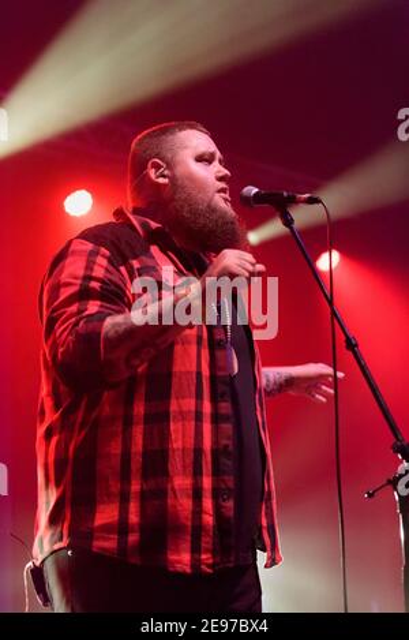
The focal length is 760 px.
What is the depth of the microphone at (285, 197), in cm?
210.0
